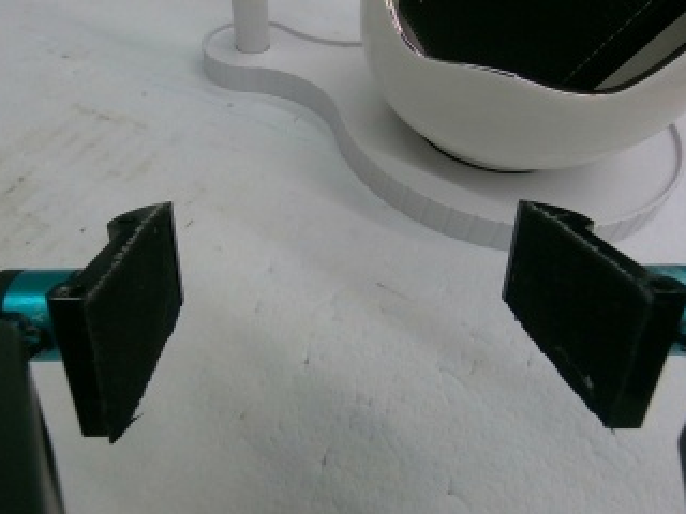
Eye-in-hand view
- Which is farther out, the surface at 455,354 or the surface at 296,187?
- The more distant is the surface at 296,187.
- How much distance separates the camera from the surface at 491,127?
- Roughly 16.6cm from the viewpoint.
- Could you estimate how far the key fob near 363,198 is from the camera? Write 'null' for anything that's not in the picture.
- null
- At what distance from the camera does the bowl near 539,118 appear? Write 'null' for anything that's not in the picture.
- The bowl near 539,118 sits about 15.7cm away.
